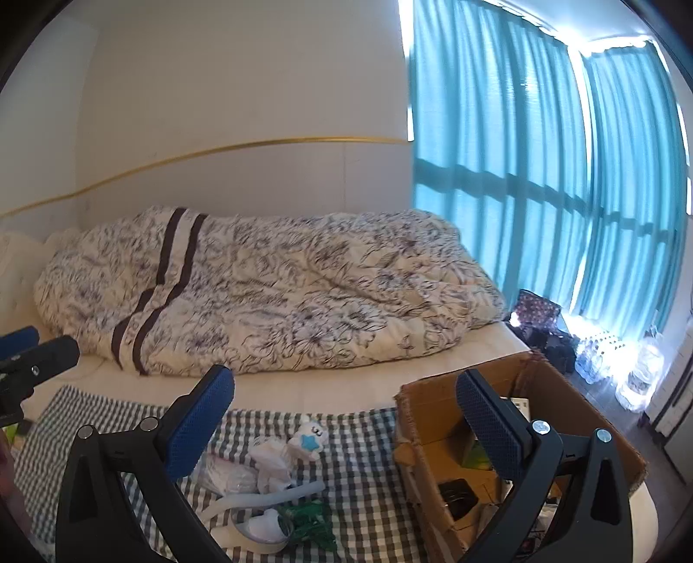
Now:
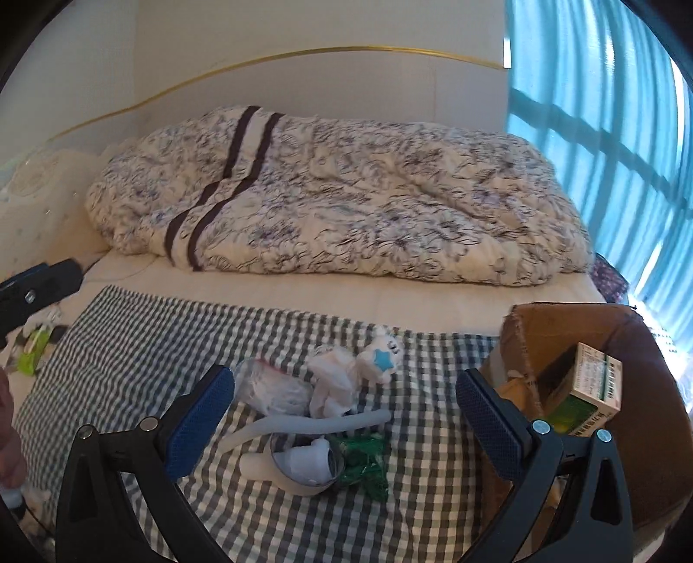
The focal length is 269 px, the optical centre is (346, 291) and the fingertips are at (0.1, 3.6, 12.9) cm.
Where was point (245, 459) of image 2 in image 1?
[215, 532]
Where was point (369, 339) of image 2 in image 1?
[297, 426]
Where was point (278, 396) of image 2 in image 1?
[230, 481]
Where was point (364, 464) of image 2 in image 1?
[308, 523]
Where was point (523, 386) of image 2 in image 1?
[410, 448]
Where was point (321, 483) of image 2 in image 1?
[277, 541]
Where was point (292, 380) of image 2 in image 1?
[239, 467]
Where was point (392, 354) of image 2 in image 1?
[316, 437]
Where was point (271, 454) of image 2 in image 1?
[234, 525]
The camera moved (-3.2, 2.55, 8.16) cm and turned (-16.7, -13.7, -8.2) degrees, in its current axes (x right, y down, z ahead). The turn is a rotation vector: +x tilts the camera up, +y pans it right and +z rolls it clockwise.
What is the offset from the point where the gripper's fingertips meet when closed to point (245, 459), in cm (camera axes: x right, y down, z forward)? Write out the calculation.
Match in image 1: (215, 532)
Lens distortion: too large to triangulate
Depth ~ 22.6 cm
Right of the camera ~ -10.5 cm
Down from the camera ~ 17.6 cm
From the fingertips = (right, down, depth) - fingertips = (-10.5, 17.6, 22.6) - (0.1, 3.6, 12.9) = (-10.6, 14.0, 9.7) cm
Would closing now pinch that exact spot? no
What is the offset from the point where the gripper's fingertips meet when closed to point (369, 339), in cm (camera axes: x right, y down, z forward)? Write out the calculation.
Match in image 1: (297, 426)
Lens distortion: too large to triangulate
Depth ~ 37.7 cm
Right of the camera ~ 3.4 cm
Down from the camera ~ 6.8 cm
From the fingertips = (right, down, depth) - fingertips = (3.4, 6.8, 37.7) - (0.1, 3.6, 12.9) = (3.3, 3.2, 24.8) cm
Would closing now pinch that exact spot? no
